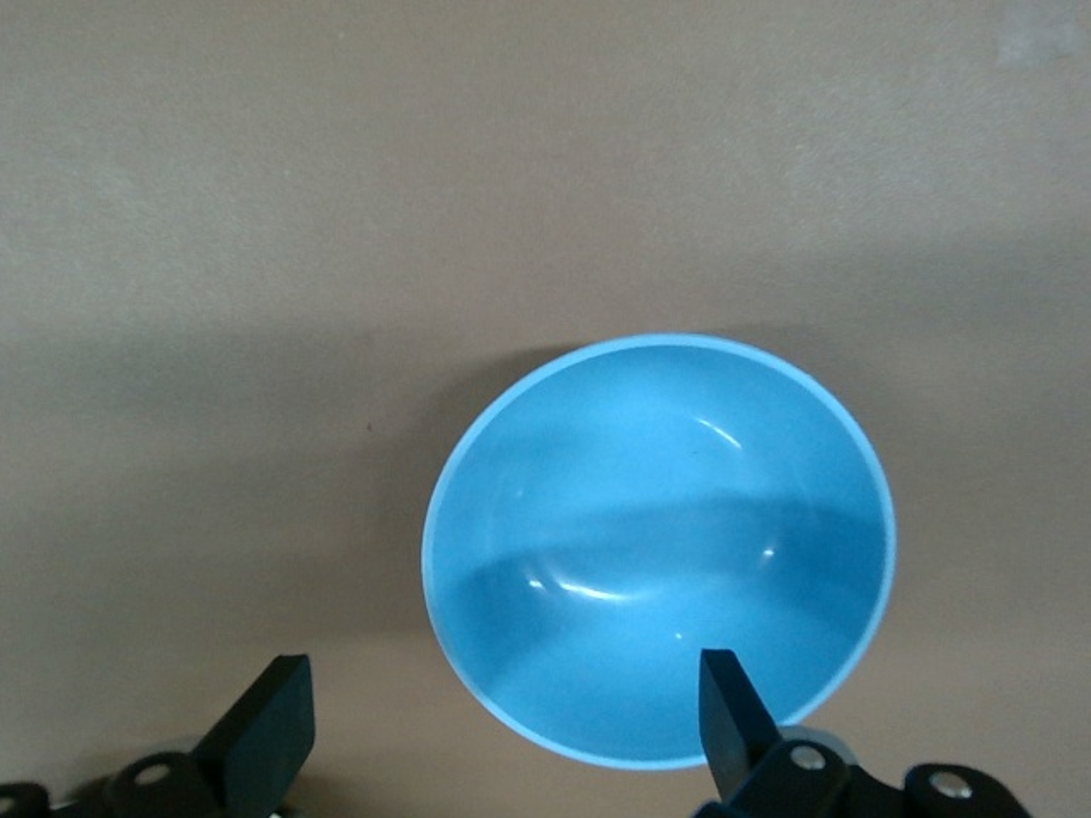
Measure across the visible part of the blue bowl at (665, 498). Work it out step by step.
Real span: about 13.3 cm
Edge pixels: (440, 643), (874, 453)
Span in the image = sqrt((874 - 440)^2 + (643 - 453)^2) = 474 px
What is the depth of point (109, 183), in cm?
21.2
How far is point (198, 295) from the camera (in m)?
0.221
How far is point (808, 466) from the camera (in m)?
0.204
